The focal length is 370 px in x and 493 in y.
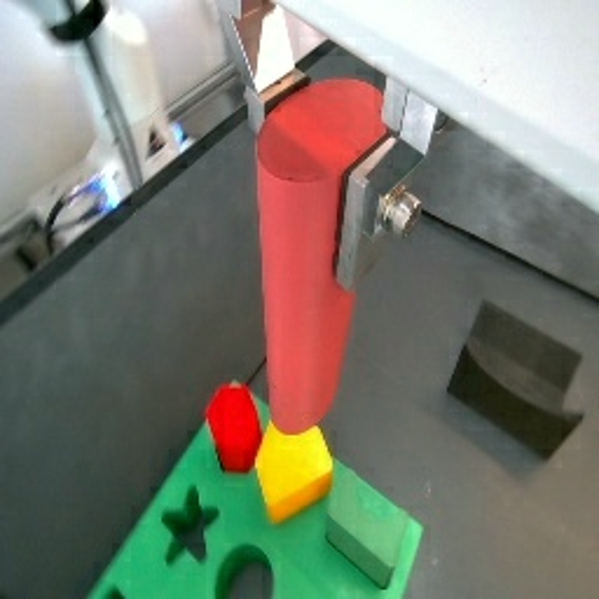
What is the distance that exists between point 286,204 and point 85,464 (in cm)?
35.4

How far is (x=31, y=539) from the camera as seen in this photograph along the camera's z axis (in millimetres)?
342

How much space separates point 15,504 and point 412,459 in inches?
15.96

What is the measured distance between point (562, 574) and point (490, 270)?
318mm

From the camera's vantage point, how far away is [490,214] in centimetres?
58.1

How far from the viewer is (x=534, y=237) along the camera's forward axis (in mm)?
552

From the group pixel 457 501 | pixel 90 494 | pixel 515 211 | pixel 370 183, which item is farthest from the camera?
pixel 515 211

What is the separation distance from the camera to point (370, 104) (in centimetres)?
14.2

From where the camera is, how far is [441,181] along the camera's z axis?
61.6cm

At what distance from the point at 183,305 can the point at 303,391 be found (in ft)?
0.912

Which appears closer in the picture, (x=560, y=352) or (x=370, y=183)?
(x=370, y=183)

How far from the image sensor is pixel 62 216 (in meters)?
0.632

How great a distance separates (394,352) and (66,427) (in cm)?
39.0

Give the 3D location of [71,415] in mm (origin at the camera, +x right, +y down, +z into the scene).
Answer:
(-223, 85, 366)

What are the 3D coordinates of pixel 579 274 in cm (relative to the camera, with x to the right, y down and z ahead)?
(41.6, -3.0, 52.6)

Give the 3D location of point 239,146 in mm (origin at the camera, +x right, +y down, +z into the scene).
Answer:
(-71, -158, 494)

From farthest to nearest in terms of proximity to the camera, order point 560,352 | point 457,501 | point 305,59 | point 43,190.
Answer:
1. point 43,190
2. point 305,59
3. point 560,352
4. point 457,501

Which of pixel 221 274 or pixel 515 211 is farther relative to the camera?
pixel 515 211

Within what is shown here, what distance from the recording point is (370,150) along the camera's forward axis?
12.9cm

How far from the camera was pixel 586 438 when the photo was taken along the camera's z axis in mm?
423

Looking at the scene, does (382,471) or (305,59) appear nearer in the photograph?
(382,471)

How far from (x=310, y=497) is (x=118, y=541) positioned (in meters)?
0.214

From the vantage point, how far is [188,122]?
2.924 ft
